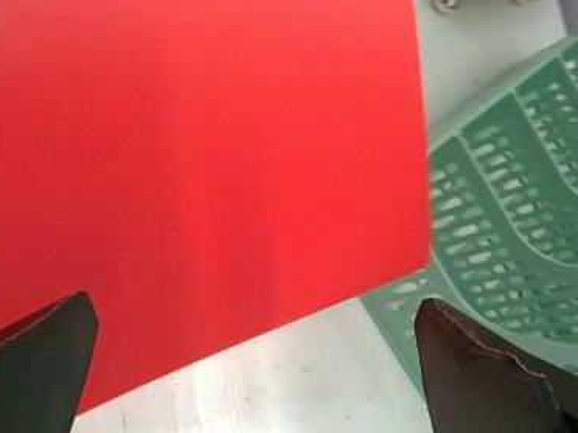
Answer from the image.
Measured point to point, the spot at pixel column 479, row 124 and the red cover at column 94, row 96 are 33.3 centimetres apart.
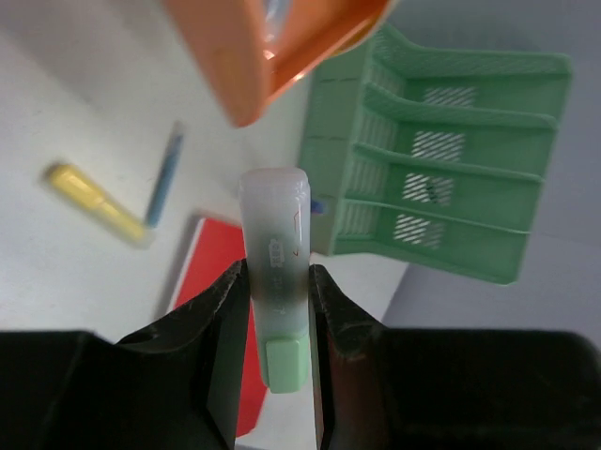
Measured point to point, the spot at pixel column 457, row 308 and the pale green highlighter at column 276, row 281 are 85.7 centimetres apart.
